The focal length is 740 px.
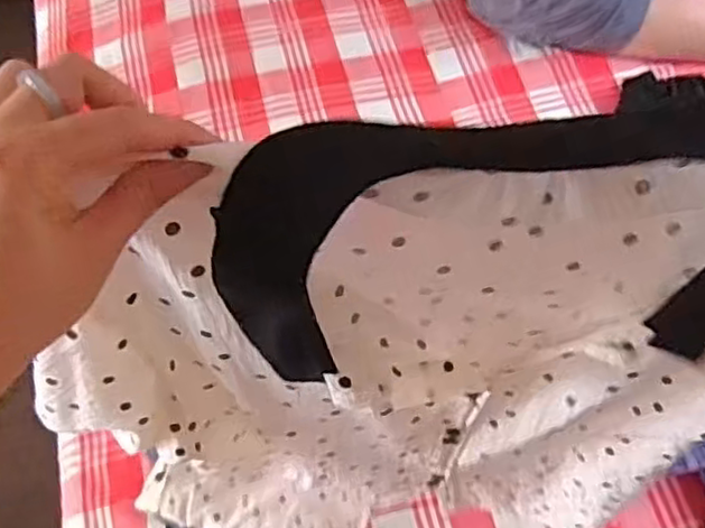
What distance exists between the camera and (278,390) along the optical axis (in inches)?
18.88

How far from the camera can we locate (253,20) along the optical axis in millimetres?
1294

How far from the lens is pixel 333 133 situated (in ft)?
0.968

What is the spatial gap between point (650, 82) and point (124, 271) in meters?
1.067

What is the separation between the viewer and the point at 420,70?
48.82 inches

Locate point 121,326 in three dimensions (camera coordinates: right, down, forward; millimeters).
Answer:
(-124, 33, 393)

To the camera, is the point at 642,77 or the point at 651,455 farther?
the point at 642,77

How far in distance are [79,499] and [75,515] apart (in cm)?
2.0

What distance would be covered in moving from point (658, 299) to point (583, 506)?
366mm

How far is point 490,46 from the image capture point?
1.262 meters

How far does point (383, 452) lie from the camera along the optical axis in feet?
1.900

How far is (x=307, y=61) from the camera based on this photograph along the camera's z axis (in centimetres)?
125.3

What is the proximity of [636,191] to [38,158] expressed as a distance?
23.9cm

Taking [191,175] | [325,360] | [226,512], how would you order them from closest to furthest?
[191,175], [325,360], [226,512]

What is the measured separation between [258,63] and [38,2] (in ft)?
1.652

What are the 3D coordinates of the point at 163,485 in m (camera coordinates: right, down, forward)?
(-0.216, 0.251, 0.842)

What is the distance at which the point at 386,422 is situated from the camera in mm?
520

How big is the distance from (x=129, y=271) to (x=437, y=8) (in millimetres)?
1047

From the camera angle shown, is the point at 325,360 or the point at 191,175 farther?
the point at 325,360

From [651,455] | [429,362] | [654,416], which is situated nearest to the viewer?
[429,362]

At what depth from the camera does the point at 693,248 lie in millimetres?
336

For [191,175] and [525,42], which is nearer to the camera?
[191,175]

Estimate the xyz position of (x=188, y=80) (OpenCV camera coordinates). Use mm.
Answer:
(-277, -311, 1238)
